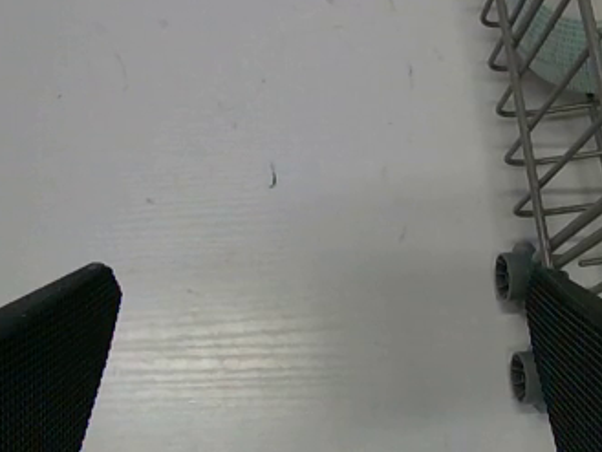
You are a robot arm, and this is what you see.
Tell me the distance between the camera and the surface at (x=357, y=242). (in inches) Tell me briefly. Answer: Somewhere near 15.7 inches.
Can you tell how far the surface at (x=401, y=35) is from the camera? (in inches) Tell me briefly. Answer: 17.3 inches.
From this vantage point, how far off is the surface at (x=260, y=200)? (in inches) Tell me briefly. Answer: The depth is 16.0 inches.
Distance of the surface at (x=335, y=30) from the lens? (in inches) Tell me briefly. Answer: About 17.4 inches.
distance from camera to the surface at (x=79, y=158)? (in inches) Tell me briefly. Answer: Estimated at 16.3 inches.
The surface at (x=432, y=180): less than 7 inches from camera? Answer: no
